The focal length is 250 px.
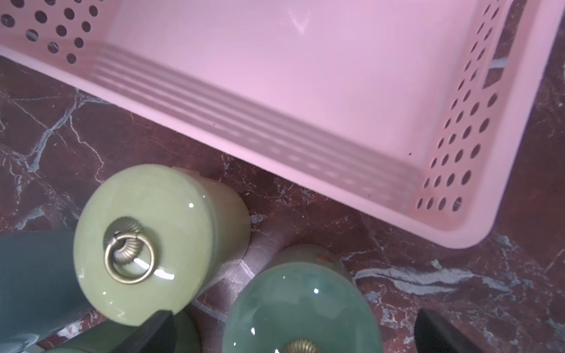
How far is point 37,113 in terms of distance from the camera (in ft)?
0.85

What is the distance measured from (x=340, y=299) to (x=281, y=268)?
3.2 cm

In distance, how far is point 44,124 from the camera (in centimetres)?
25.8

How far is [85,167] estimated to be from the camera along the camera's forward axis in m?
0.25

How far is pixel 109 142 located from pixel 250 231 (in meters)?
0.16

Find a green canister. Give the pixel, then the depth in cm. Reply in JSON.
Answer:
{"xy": [303, 331], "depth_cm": 11.9}

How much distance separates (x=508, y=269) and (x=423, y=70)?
0.16 meters

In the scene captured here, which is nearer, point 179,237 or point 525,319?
point 179,237

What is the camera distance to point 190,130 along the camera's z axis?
0.15 m

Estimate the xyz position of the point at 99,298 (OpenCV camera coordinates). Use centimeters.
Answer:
(-9.4, 5.9, 13.6)

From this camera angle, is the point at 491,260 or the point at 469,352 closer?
the point at 469,352

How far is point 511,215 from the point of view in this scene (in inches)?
7.60

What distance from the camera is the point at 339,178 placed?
0.695 feet

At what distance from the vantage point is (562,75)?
19.8 cm

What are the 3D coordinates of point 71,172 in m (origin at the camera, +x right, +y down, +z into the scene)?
(-0.198, -0.003, 0.249)

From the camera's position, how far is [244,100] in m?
0.23

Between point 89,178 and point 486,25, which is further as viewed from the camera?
point 89,178

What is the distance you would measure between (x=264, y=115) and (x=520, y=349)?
263 millimetres
